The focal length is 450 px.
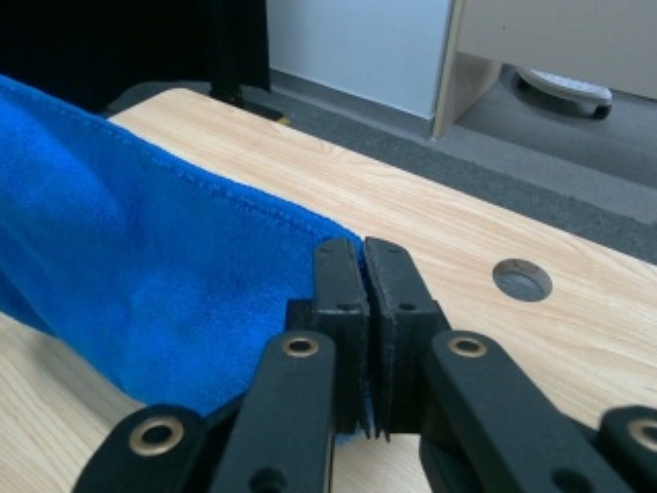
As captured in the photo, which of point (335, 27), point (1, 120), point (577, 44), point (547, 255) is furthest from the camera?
point (335, 27)

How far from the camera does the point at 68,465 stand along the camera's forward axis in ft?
0.921

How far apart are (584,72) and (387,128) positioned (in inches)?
26.09

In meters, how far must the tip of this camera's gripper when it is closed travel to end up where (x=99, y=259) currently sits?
0.141

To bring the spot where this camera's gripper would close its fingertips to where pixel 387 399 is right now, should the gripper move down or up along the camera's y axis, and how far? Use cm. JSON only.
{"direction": "down", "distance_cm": 1.9}

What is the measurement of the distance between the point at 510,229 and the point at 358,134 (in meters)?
1.297

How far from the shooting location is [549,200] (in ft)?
4.557

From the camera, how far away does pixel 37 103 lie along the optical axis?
203 millimetres

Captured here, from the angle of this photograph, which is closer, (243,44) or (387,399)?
(387,399)

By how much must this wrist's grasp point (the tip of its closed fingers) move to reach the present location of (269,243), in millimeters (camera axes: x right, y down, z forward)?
(-21, -7, 5)

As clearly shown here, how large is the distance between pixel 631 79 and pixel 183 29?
149.1 centimetres

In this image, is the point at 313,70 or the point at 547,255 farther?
the point at 313,70

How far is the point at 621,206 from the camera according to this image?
1.368 meters

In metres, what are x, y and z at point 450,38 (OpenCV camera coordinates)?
(0.384, -0.656, 1.408)

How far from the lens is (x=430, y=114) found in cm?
160.0

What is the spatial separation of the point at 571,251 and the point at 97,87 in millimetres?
1586

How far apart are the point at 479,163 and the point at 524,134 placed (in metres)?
0.279

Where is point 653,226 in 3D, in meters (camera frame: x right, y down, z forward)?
(0.941, -0.056, 1.305)

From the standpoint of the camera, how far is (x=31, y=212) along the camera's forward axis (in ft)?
0.668

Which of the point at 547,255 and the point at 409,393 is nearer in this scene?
the point at 409,393

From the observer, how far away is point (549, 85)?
172.1cm

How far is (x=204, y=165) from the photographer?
518 millimetres

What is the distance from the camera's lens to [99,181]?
19.3cm

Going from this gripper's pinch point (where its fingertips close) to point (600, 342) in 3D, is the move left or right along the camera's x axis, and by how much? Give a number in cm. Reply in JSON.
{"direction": "right", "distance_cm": 20.5}

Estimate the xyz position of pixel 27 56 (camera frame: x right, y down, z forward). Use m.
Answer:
(-0.887, -0.560, 1.283)

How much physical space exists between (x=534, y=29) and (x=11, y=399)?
1456 millimetres

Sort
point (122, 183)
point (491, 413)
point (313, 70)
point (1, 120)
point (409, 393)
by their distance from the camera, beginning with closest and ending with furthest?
point (491, 413)
point (409, 393)
point (122, 183)
point (1, 120)
point (313, 70)
